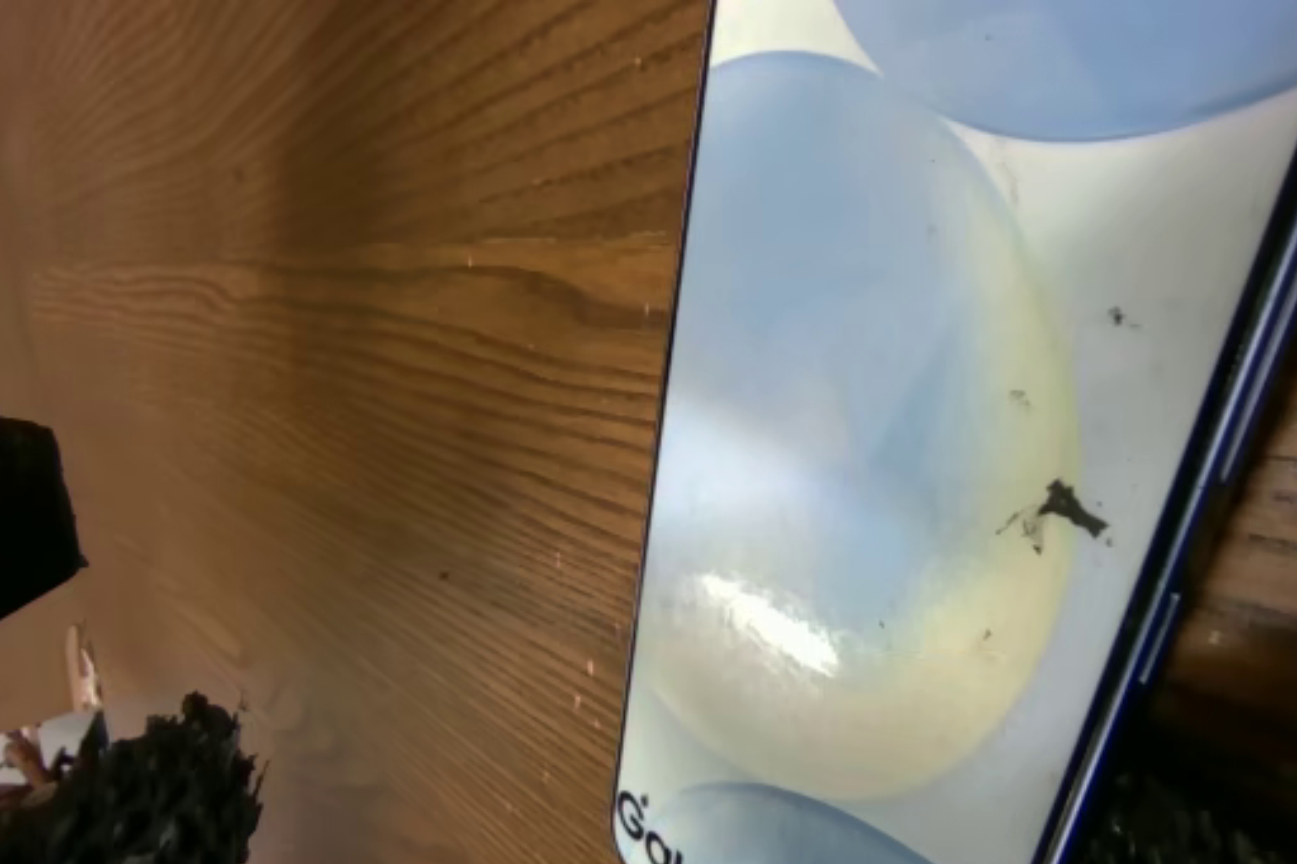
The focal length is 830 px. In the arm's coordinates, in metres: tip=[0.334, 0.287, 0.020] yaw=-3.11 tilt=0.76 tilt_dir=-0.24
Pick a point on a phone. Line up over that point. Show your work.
Phone: pixel (1012, 178)
Where the gripper would land: (811, 666)
Offset right in the image ~ 0.022 m
Offset up in the image ~ 0.063 m
Image right, in the arm's axes = (cos(yaw), sin(yaw)) = (cos(-3.11), sin(-3.11)) = (-1.000, -0.032)
Image up, in the arm's axes = (-sin(yaw), cos(yaw)) = (0.032, -1.000)
Move = offset right * image right + offset up * image up = 0.022 * (-1.000, -0.032) + 0.063 * (0.032, -1.000) = (-0.020, -0.064) m
Goal = tip + move = (0.334, 0.287) + (-0.020, -0.064) = (0.314, 0.223) m
Distance to move = sqrt((-0.020)**2 + (-0.064)**2) = 0.067 m
Lined up before the move (within 0.02 m)? 0.067 >= 0.02, so no
